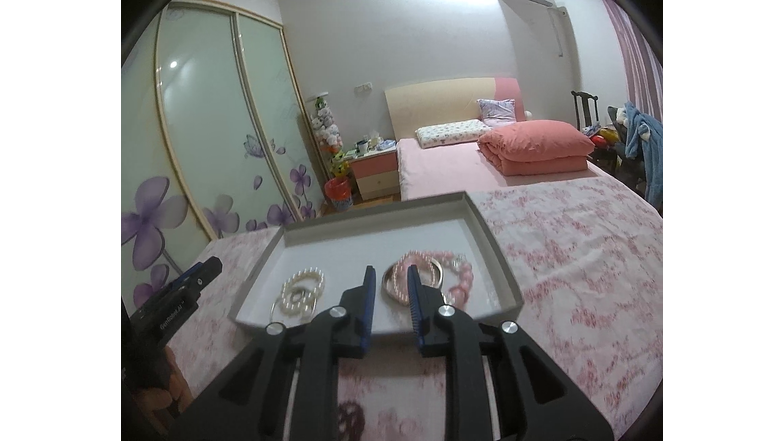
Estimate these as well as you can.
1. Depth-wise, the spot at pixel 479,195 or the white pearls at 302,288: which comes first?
The closer one is the white pearls at 302,288.
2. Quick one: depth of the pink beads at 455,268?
I'd estimate 22.0 cm.
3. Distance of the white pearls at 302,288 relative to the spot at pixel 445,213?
23.4 cm
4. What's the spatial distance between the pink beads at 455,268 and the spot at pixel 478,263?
approx 3.1 cm
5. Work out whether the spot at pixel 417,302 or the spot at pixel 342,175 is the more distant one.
Looks like the spot at pixel 342,175.
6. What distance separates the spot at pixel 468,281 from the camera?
Around 19.7 cm.
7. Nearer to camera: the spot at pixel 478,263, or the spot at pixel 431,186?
The spot at pixel 478,263 is closer to the camera.
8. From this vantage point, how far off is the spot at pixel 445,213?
Roughly 31.4 cm.
